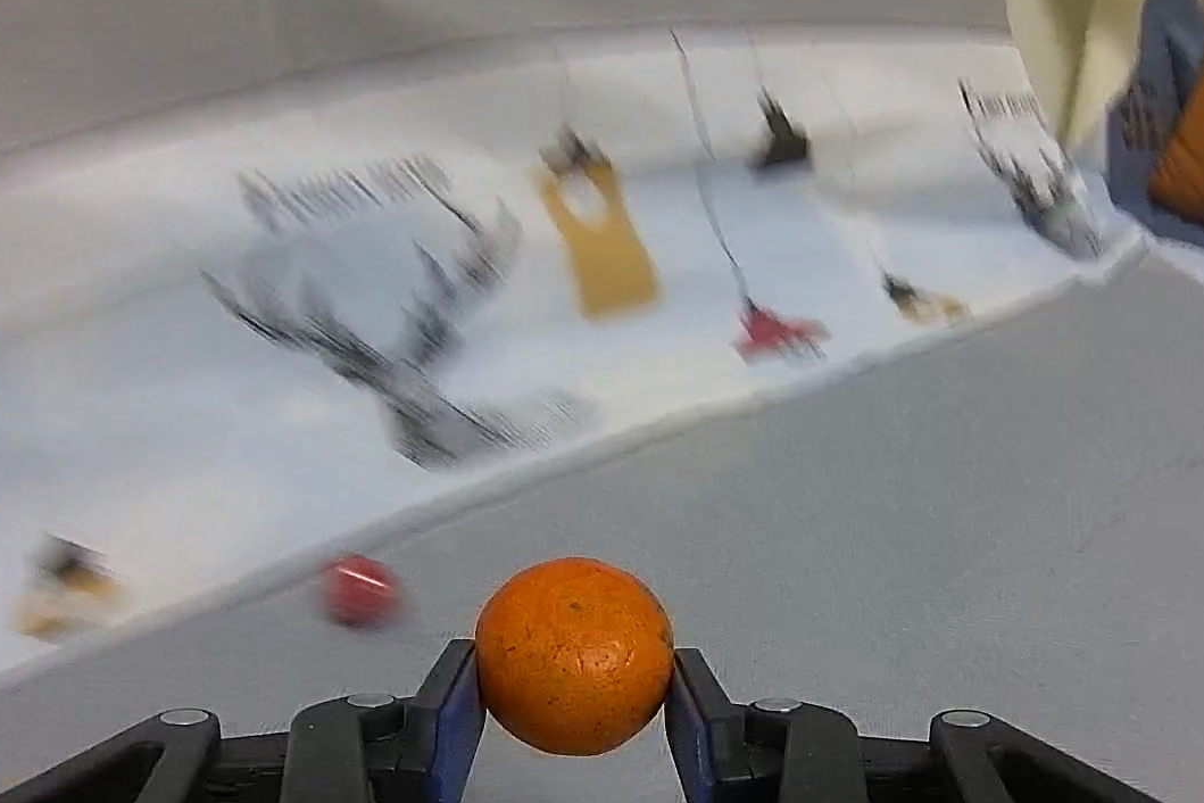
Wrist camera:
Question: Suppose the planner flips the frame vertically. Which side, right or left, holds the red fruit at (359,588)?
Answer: left

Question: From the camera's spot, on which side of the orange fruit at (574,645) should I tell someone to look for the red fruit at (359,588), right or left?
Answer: left

